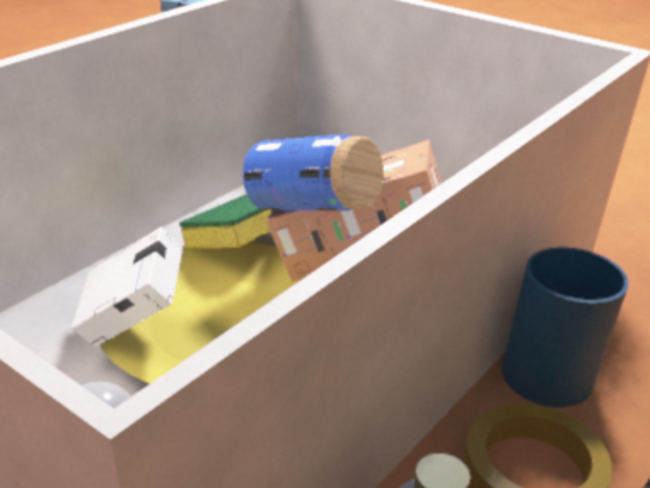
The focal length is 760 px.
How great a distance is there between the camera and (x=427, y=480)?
417mm

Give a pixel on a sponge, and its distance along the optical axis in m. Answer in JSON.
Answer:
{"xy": [226, 226], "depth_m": 0.724}

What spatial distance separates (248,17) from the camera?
2.746 feet

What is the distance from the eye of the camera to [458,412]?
2.011 feet

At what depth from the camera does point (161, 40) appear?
2.460 feet

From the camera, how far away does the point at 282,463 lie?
1.340 ft

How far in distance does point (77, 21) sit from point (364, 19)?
818 millimetres

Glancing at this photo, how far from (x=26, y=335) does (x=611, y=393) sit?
514 mm

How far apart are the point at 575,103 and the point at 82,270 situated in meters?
0.48

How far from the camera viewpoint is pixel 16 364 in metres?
0.32

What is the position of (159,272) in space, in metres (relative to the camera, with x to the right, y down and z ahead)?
(-0.134, 0.023, 0.611)

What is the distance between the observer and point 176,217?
0.85 metres

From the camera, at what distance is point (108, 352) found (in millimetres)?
626

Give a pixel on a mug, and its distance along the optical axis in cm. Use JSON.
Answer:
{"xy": [562, 326], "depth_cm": 58.1}

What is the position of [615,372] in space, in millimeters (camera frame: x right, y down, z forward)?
(252, 113, 662)
